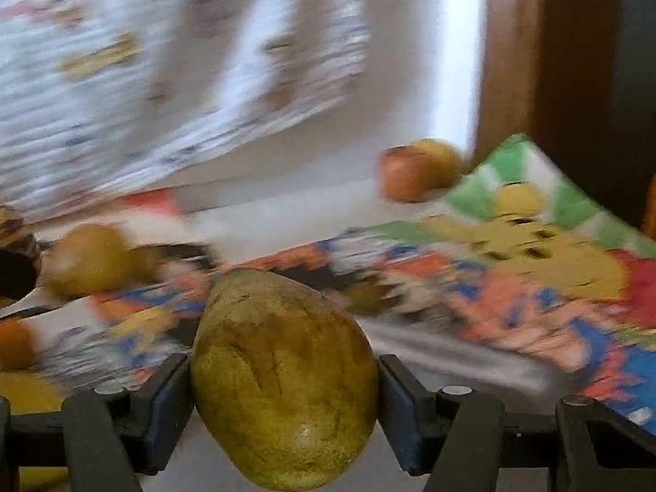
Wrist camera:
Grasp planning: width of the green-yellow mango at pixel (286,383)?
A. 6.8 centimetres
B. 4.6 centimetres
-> B. 4.6 centimetres
